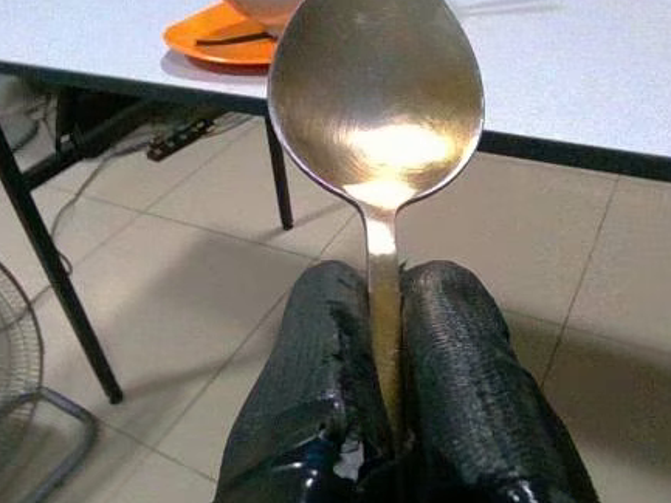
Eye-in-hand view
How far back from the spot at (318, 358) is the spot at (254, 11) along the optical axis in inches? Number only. 16.6
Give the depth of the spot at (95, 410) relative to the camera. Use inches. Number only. 44.1
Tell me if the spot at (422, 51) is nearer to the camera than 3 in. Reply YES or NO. NO
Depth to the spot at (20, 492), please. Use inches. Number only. 40.1
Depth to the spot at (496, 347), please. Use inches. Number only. 2.8
